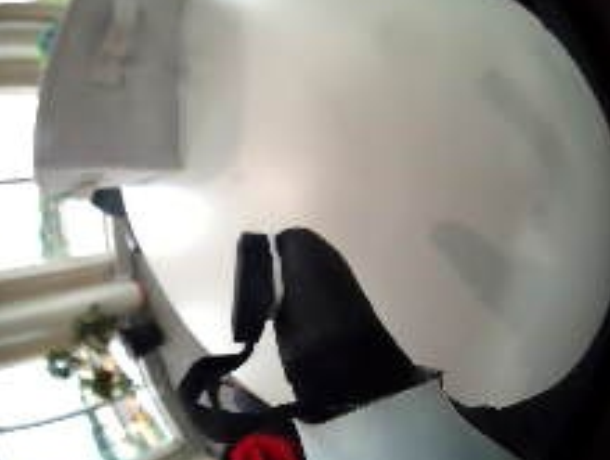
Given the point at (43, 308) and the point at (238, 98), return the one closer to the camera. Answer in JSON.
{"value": "point at (238, 98)"}
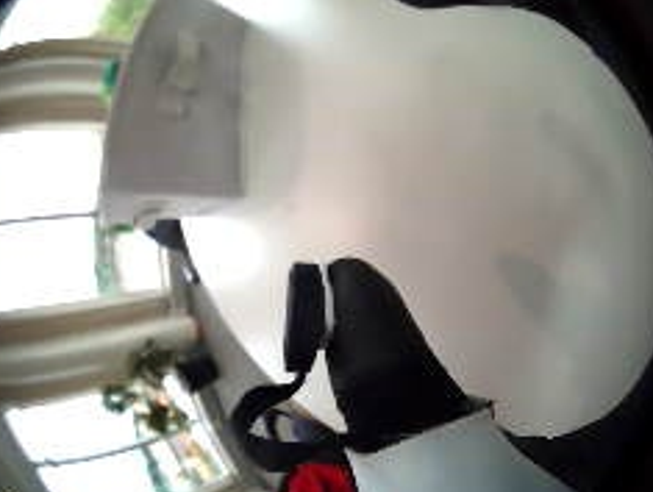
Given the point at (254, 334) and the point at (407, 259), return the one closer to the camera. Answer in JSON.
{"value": "point at (407, 259)"}
